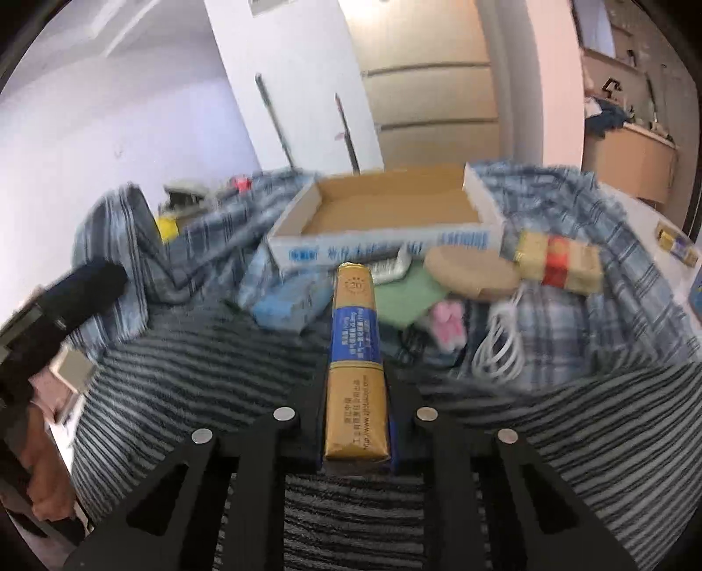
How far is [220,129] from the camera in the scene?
8.702ft

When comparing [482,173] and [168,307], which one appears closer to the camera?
[168,307]

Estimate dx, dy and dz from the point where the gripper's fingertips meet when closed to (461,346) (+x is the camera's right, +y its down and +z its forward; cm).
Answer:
(7.9, 0.2, 5.1)

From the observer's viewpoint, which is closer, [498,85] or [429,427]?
[429,427]

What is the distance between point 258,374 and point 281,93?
5.823 ft

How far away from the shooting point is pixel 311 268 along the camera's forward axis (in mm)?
287

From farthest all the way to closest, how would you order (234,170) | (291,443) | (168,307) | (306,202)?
(234,170), (306,202), (168,307), (291,443)

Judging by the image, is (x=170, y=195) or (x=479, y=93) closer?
(x=170, y=195)

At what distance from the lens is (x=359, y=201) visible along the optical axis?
390 mm

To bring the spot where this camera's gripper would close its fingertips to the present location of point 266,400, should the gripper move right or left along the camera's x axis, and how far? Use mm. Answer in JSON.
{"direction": "left", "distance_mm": 54}

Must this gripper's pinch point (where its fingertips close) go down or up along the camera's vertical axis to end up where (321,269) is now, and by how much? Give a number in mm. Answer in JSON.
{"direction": "up", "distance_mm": 62}

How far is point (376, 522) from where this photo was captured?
0.297 feet

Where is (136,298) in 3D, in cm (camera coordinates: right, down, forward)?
(-22.2, 0.5, 21.6)

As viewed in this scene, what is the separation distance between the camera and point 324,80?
1.218 metres

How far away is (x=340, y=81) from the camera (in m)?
1.213

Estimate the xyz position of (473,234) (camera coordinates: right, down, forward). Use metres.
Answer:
(0.112, -0.053, 0.222)

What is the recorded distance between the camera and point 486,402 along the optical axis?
12.3 cm

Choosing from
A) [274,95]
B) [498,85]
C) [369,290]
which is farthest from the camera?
[274,95]

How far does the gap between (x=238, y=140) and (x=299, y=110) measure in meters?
2.128

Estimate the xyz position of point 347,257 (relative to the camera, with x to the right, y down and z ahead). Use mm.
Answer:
(-2, -36, 268)

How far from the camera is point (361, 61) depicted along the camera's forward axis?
0.767 meters

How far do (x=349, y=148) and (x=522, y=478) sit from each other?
4.618ft

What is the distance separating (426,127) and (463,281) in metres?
1.019

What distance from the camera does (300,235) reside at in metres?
0.349

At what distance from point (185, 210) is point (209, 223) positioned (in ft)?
0.531

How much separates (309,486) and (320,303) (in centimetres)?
14.6

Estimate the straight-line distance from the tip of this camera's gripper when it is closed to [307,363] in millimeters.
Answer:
55
